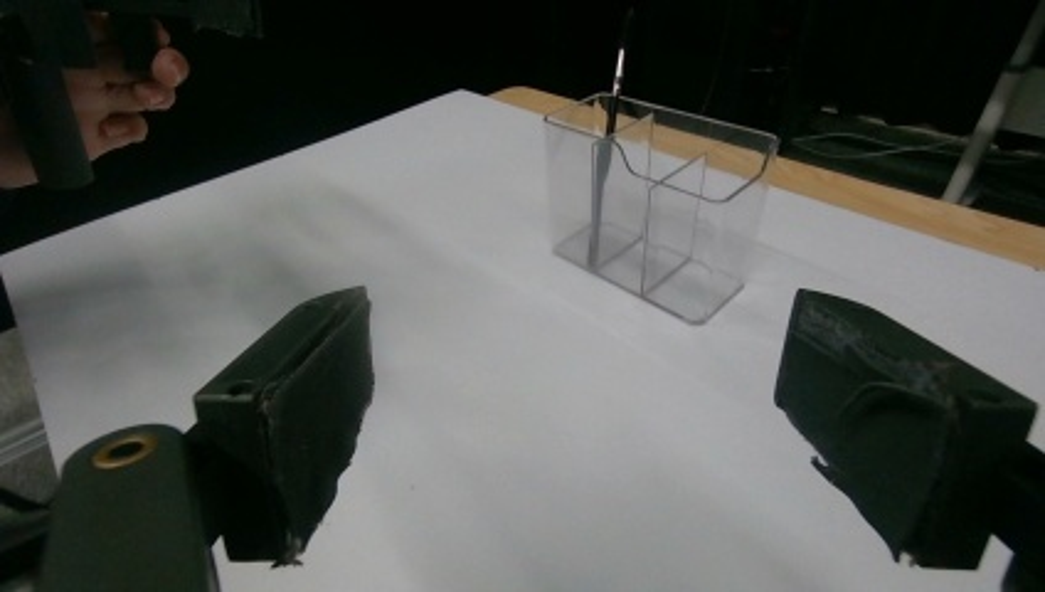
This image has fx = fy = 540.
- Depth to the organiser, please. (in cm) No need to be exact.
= 29
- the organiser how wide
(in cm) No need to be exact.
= 13
